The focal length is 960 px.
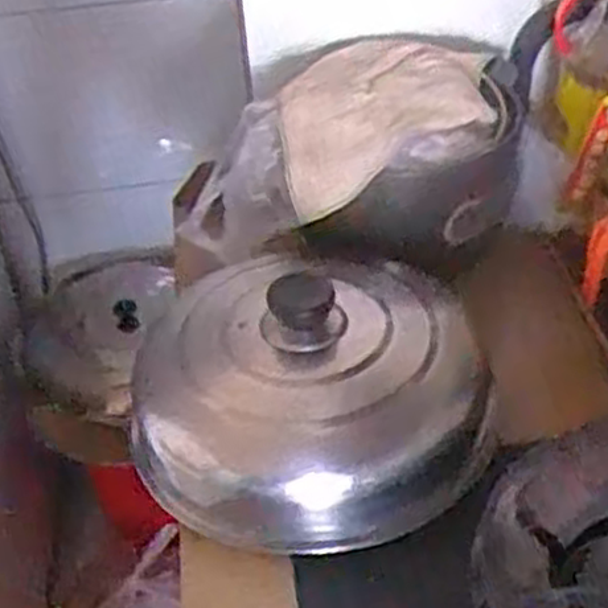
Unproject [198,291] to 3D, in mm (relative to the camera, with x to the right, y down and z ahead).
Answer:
(-93, -11, 845)

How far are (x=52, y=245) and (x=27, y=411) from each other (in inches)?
13.39

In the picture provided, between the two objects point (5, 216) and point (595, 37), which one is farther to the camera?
point (5, 216)

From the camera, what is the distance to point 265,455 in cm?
67.6

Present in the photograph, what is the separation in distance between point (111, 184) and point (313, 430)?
0.96m

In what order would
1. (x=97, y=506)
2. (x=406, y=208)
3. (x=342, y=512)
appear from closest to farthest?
(x=342, y=512) < (x=406, y=208) < (x=97, y=506)

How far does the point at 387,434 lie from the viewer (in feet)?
2.21

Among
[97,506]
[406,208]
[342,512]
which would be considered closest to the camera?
[342,512]

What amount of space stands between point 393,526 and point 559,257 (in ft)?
1.19

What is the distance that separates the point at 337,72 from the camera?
0.91 meters

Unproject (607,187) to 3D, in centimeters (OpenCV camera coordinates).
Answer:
(27.3, -10.6, 86.7)

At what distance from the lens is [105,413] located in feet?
4.21

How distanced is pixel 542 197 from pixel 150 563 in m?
0.78

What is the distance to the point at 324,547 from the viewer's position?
0.68m

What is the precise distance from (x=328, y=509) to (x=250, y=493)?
5.5 cm

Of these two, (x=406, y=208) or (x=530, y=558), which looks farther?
(x=406, y=208)

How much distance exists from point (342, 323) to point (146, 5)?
0.78 m

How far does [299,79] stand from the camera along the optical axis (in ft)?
2.98

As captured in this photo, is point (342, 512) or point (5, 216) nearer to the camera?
point (342, 512)

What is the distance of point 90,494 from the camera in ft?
4.42

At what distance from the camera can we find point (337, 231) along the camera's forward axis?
84.6 centimetres

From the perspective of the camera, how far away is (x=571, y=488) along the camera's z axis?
64.1cm

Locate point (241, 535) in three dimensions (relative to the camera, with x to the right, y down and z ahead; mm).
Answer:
(-45, 164, 680)
